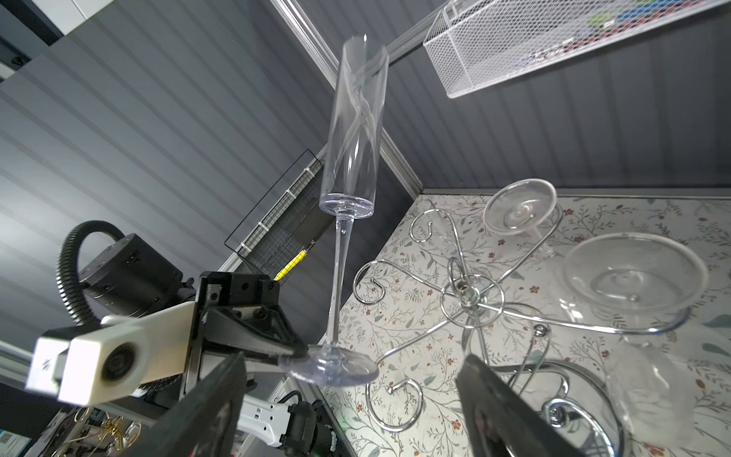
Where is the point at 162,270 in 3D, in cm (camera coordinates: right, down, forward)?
(-18.6, 4.4, 25.2)

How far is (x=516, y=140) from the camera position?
2.047 feet

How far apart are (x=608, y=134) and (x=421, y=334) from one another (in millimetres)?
543

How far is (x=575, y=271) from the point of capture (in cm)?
20.2

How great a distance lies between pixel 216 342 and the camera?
191mm

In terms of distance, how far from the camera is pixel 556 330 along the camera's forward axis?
17.84 inches

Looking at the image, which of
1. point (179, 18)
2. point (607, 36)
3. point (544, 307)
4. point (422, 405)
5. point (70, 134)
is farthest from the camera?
point (179, 18)

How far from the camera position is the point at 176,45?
638 millimetres

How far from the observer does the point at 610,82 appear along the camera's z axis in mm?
430

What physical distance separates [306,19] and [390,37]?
0.954 feet

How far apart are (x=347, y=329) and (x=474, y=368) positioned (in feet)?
2.540

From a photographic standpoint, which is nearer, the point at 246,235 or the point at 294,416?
the point at 294,416

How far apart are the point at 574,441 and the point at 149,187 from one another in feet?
3.065

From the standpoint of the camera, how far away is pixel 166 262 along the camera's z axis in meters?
0.261

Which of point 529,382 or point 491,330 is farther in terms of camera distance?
point 491,330

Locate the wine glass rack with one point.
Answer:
(470, 296)

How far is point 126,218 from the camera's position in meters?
0.624

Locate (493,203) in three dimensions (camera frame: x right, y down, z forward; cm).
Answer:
(16.3, -2.0, 29.5)
